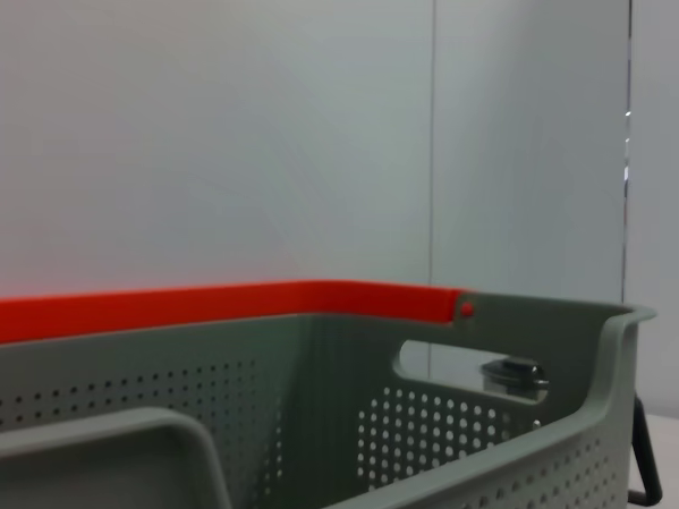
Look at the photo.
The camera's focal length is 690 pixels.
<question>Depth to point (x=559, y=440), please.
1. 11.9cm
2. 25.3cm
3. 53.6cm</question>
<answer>2. 25.3cm</answer>
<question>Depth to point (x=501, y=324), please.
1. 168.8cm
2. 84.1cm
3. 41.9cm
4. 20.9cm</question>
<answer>3. 41.9cm</answer>
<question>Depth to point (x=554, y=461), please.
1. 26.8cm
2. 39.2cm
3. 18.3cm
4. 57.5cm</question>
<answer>1. 26.8cm</answer>
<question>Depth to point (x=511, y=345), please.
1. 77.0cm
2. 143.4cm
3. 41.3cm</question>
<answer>3. 41.3cm</answer>
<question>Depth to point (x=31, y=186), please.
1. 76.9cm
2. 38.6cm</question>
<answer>2. 38.6cm</answer>
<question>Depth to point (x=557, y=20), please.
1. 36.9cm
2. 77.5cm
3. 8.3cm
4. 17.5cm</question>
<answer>2. 77.5cm</answer>
